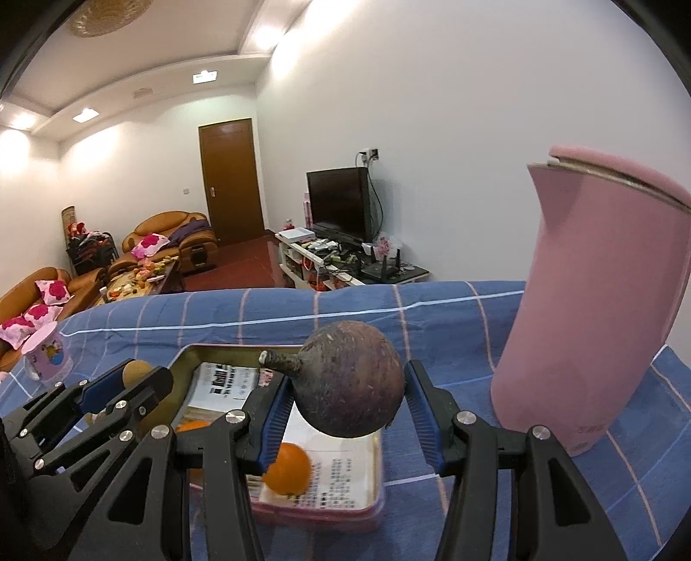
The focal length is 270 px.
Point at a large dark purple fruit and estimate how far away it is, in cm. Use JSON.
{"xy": [346, 374], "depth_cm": 8.8}
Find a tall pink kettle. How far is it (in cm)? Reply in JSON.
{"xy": [567, 338], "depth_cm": 11.9}
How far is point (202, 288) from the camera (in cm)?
257.2
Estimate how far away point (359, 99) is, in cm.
139.2
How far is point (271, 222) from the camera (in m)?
4.095
